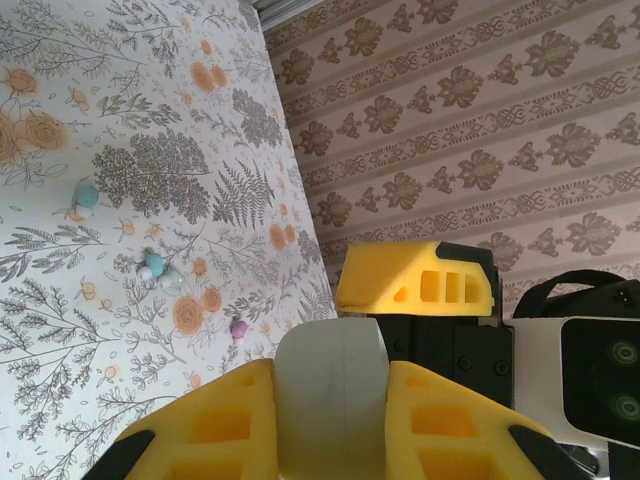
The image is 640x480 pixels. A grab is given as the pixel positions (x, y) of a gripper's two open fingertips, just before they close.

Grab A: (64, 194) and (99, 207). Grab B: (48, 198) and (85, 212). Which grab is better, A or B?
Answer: A

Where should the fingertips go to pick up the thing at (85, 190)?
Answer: [[59, 191], [104, 210]]

